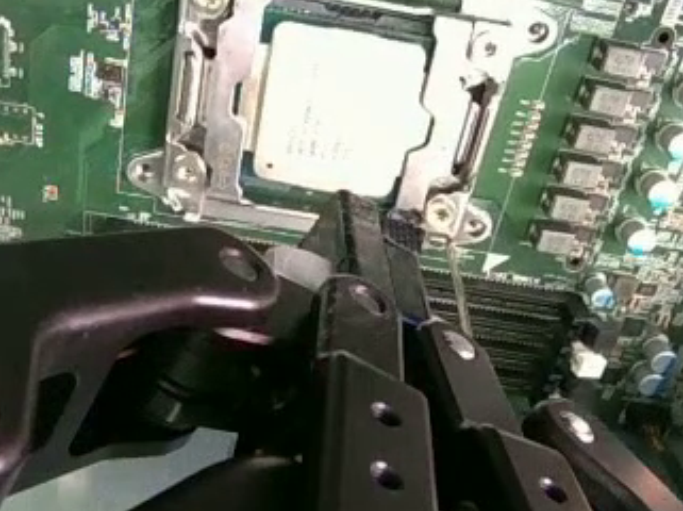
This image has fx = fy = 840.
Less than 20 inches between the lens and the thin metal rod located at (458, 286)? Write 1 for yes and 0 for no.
1
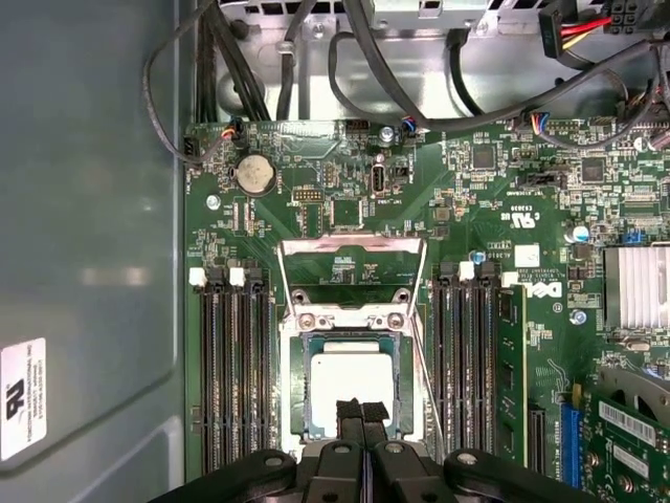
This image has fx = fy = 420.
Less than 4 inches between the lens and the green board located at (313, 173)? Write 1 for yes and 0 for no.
0
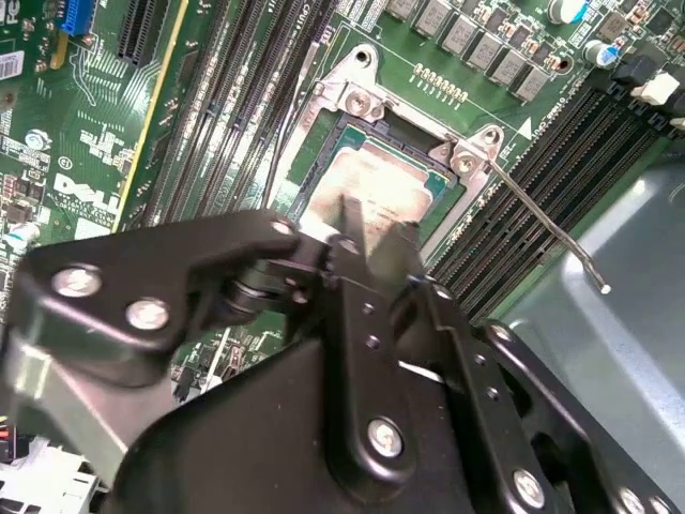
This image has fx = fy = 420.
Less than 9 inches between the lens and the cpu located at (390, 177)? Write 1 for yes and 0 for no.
1
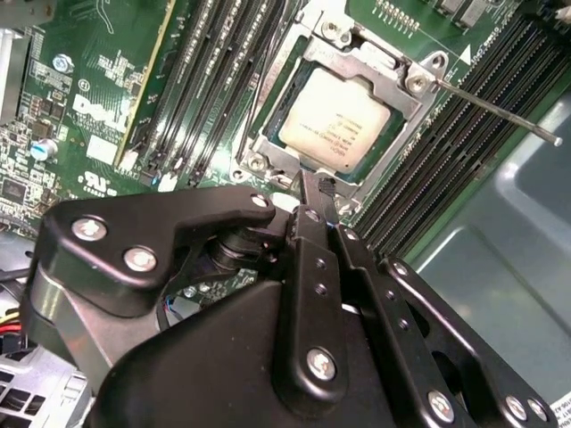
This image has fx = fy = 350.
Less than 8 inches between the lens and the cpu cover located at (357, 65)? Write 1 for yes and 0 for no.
1
